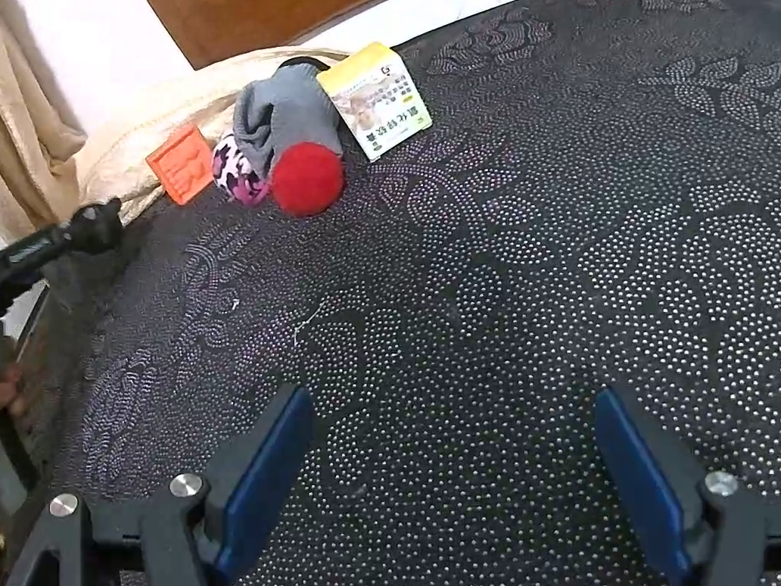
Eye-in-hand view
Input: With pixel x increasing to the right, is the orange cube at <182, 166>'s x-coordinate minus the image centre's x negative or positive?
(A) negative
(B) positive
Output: (A)
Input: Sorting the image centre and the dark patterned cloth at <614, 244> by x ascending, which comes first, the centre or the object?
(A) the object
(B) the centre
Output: (B)
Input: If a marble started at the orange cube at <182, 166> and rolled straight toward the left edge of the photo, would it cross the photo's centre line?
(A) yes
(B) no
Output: (B)
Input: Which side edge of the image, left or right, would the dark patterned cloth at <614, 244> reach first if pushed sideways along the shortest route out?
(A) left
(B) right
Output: (B)
